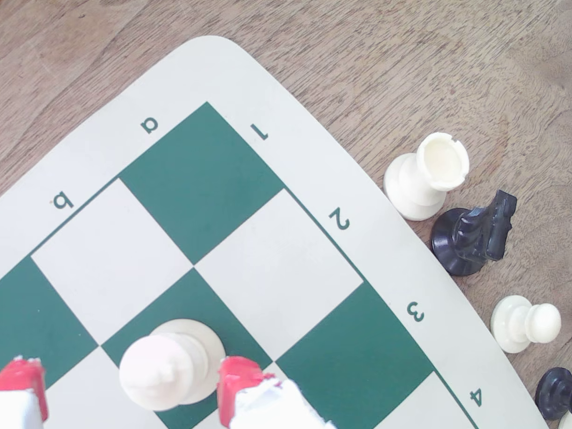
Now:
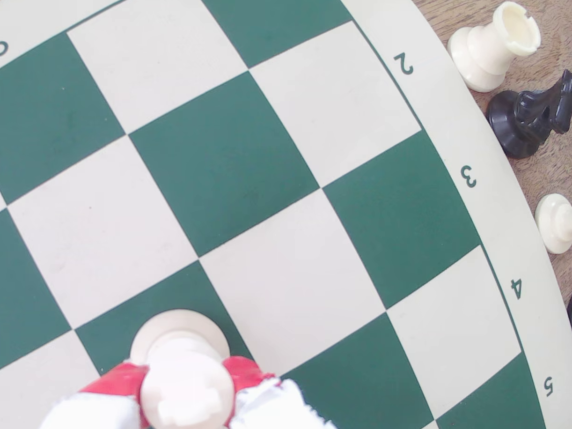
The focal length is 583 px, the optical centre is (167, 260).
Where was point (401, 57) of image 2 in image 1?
[336, 213]
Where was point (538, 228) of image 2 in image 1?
[493, 336]
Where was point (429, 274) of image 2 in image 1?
[385, 410]
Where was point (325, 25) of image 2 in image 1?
[258, 201]
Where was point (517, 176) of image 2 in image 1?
[467, 293]
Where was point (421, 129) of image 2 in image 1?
[363, 280]
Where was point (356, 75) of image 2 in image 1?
[294, 245]
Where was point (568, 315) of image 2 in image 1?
[535, 403]
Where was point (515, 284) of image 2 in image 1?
[474, 395]
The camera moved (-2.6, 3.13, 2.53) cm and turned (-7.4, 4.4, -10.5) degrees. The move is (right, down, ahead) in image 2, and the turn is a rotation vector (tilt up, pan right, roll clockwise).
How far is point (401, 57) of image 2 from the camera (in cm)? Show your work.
In image 1: (336, 213)
Lens distortion: too large to triangulate
Depth ≈ 14.6 cm
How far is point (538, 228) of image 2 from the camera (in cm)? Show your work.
In image 1: (493, 336)
Lens distortion: too large to triangulate
Depth ≈ 14.4 cm
